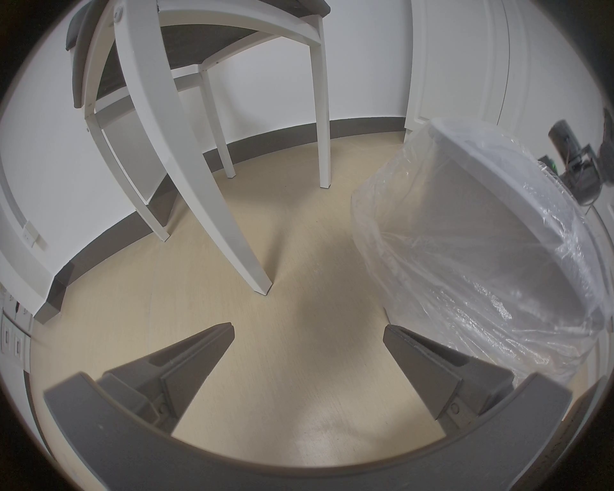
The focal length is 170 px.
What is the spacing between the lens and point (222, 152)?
494mm

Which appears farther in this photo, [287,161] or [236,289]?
[287,161]

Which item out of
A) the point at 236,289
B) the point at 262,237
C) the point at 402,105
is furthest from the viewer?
the point at 402,105

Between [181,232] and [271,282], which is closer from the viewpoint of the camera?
[271,282]

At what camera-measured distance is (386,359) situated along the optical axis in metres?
0.194

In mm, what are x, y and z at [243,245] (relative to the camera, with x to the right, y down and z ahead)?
(-76, -1, 190)

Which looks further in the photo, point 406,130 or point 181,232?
point 406,130

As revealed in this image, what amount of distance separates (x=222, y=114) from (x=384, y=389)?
0.891 meters

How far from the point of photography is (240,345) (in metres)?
0.224

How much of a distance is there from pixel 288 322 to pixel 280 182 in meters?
0.420

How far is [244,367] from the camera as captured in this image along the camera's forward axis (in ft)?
0.666

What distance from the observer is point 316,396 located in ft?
0.571

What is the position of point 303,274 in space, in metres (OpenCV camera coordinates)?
(-0.007, 0.051, 0.295)

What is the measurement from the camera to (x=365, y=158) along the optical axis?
0.575m

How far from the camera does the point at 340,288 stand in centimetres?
27.2

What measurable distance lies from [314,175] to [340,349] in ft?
1.582

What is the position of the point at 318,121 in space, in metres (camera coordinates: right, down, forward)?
(0.026, -0.279, 0.317)

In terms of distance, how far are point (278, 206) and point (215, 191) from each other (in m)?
0.296

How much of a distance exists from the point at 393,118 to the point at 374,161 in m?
0.538

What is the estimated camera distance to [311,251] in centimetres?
32.5

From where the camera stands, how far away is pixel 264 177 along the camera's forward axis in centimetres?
53.3

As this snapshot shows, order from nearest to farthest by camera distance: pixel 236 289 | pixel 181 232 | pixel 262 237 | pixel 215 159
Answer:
pixel 236 289 → pixel 262 237 → pixel 181 232 → pixel 215 159

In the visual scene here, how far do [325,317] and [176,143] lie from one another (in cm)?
27.1
